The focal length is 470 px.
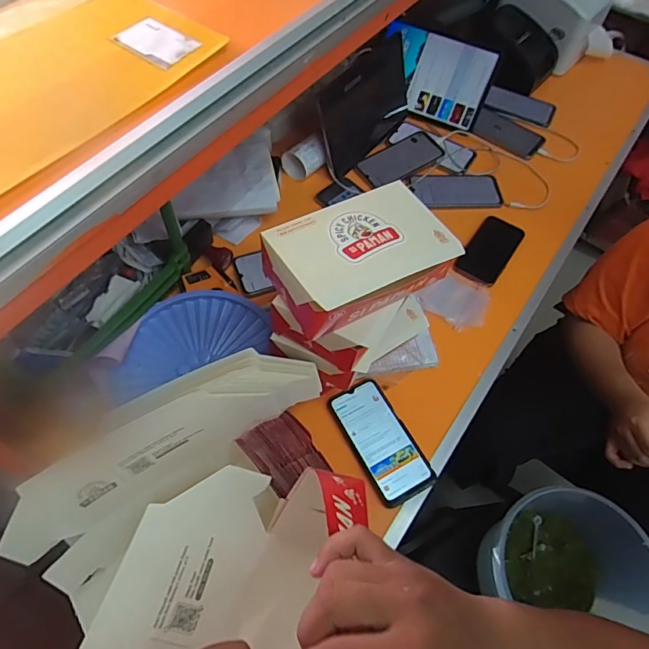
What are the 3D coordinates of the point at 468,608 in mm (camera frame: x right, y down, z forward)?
(88, 174, 284)

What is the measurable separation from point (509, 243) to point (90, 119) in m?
0.654

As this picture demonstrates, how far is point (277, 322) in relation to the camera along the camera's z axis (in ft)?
1.767

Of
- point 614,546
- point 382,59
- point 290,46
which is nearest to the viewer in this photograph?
point 290,46

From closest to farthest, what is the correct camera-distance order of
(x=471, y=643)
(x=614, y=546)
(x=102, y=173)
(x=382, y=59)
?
(x=471, y=643) < (x=102, y=173) < (x=614, y=546) < (x=382, y=59)

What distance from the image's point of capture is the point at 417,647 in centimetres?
23.8

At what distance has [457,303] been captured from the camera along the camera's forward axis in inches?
28.88

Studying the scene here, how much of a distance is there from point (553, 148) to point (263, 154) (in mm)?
595

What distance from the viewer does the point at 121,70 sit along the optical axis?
497mm

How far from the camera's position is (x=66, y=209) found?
402 mm

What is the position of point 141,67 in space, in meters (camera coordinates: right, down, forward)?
(-0.197, -0.276, 0.501)

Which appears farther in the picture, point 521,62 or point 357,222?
point 521,62

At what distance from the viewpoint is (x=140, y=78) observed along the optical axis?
0.491 meters

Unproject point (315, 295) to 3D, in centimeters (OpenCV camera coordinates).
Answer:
(-0.8, -2.6, 41.8)

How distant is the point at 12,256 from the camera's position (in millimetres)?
380

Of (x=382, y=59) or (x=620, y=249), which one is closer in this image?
(x=620, y=249)

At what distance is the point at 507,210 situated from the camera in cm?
85.5

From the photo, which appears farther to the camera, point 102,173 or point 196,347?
point 196,347

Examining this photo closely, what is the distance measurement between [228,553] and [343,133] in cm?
78.7

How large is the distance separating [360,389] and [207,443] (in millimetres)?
223

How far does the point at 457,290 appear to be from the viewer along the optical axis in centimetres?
75.1

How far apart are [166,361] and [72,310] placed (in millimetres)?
148

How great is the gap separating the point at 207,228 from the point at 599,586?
3.001ft
